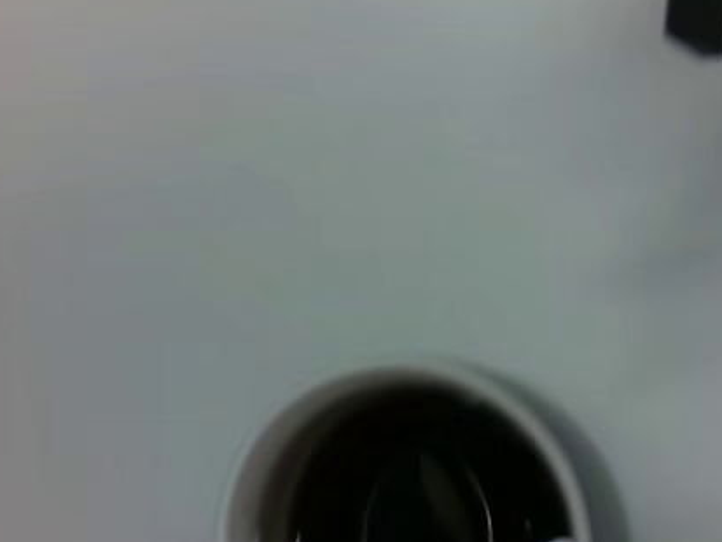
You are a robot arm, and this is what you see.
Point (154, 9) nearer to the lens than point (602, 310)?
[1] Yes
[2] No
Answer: 2
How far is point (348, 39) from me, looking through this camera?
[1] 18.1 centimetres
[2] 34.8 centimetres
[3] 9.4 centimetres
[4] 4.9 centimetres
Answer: 2
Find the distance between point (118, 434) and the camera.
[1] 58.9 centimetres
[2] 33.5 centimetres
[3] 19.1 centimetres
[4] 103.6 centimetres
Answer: 2
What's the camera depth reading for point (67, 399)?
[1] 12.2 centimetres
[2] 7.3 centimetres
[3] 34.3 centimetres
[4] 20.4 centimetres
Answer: 3
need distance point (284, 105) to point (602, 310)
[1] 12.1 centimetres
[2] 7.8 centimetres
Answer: 1
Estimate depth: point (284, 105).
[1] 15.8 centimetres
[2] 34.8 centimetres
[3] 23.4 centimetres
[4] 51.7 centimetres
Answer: 2
